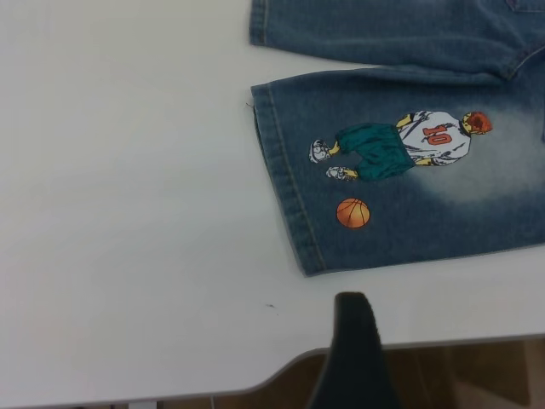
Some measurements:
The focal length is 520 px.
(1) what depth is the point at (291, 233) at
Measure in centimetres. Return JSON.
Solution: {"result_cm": 38.5}
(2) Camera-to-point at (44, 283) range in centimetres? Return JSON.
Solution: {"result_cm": 38.2}
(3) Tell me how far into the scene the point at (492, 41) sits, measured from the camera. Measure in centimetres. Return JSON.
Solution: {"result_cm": 45.1}
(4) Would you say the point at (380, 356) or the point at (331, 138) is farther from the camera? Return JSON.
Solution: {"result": "point at (331, 138)"}
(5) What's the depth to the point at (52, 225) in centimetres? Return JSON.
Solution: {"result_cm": 40.2}
